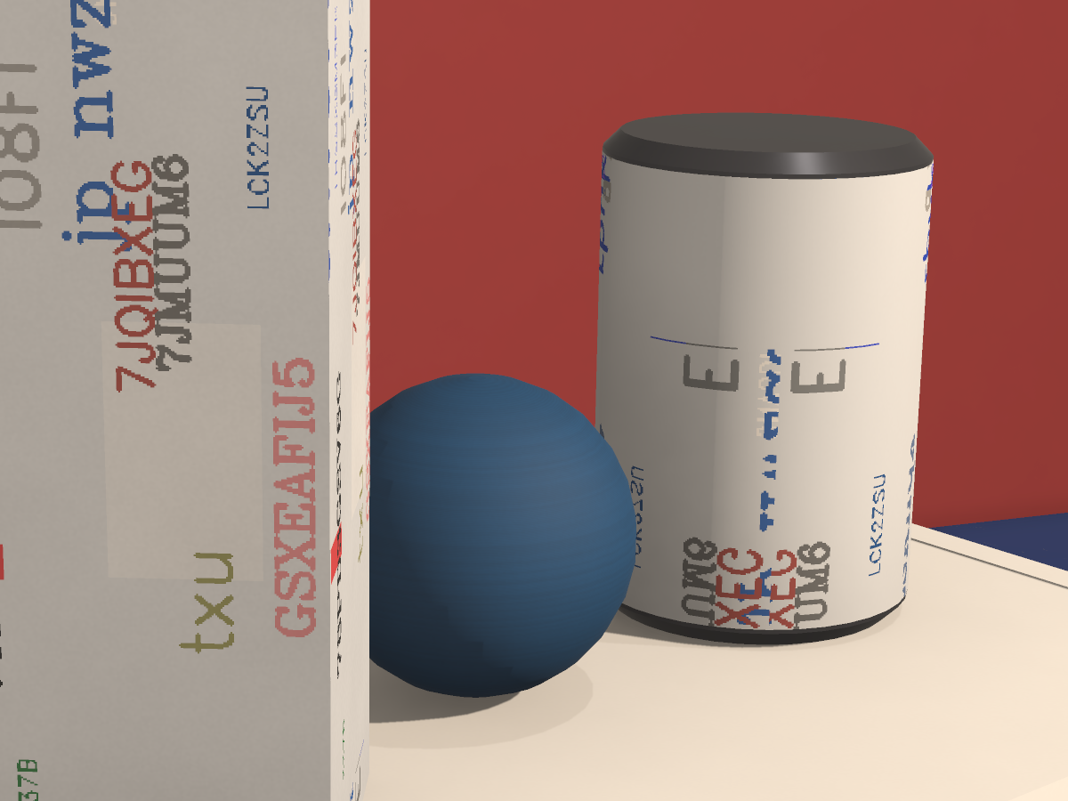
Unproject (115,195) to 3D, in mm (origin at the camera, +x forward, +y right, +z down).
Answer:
(352, -63, -31)

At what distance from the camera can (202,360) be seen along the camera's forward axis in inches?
14.10

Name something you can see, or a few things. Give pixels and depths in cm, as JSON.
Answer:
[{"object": "can", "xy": [764, 368], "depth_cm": 50.0}]

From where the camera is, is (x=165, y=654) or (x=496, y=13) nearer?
(x=165, y=654)

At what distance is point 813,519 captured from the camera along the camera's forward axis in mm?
510

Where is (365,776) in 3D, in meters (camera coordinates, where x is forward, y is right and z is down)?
(0.437, -0.032, 0.070)

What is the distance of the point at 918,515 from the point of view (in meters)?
3.47

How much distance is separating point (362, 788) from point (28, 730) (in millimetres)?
79

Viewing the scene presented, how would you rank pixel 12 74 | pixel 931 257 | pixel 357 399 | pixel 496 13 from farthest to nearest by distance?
pixel 931 257, pixel 496 13, pixel 357 399, pixel 12 74

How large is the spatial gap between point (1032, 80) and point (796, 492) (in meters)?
2.97

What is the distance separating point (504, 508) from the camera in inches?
17.79

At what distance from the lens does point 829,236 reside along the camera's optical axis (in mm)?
494

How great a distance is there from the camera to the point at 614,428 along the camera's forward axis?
525 mm

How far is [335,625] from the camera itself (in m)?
0.38

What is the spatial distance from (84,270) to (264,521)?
4.8 centimetres

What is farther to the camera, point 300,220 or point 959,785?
point 959,785

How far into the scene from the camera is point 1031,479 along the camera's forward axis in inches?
138.90

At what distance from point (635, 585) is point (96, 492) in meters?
0.19
